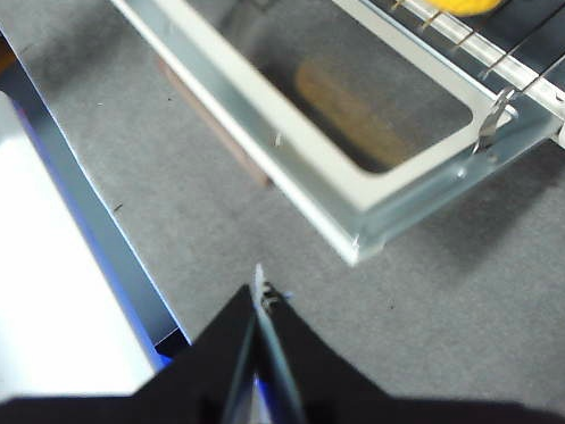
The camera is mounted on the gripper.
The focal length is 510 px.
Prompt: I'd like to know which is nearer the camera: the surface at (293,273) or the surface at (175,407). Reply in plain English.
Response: The surface at (175,407), it seems.

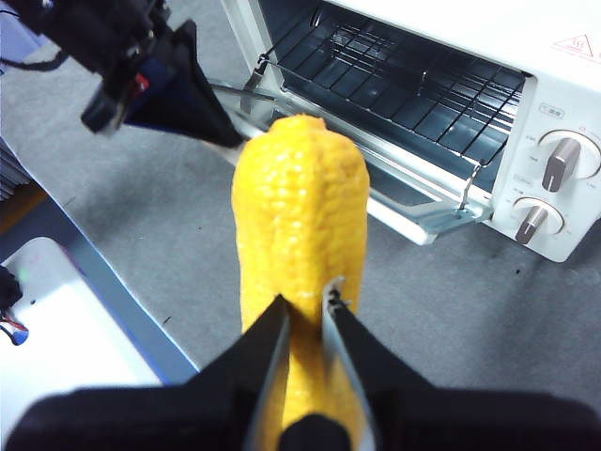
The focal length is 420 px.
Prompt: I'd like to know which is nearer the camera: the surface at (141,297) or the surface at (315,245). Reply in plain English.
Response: The surface at (315,245), it seems.

